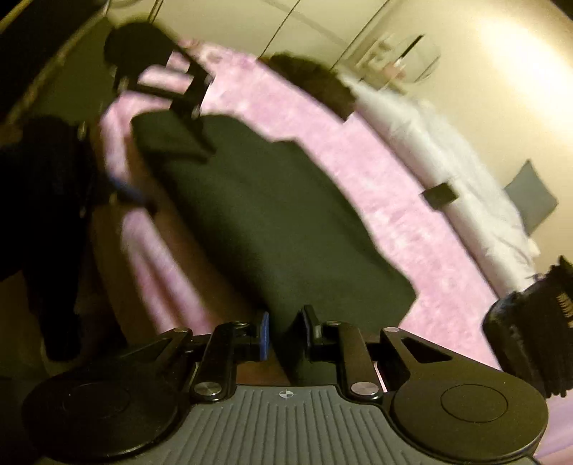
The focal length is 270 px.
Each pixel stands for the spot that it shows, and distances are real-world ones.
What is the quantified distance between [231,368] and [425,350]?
0.060 m

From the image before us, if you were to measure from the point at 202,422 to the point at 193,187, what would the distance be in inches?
7.15

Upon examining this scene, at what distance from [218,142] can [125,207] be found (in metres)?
0.108

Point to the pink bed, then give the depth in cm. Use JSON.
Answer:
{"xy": [376, 179], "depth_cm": 59.5}

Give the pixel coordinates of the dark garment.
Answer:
[279, 222]

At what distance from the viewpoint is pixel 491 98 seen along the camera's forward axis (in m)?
1.323

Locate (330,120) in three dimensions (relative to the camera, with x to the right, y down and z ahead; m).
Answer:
(0.114, -0.363, 0.683)

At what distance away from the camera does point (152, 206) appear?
7.77 inches

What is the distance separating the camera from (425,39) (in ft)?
4.793

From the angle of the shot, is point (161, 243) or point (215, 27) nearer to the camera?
point (161, 243)

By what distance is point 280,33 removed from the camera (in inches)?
55.71

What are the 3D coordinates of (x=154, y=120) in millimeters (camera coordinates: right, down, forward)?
(-137, -130, 221)

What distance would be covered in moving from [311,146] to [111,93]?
380 millimetres

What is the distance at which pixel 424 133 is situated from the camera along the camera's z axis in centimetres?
88.2

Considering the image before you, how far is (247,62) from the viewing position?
0.623 m

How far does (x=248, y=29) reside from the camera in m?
1.271

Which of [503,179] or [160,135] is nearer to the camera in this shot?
[160,135]

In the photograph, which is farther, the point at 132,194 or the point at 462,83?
the point at 462,83

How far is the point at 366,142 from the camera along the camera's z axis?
751 millimetres
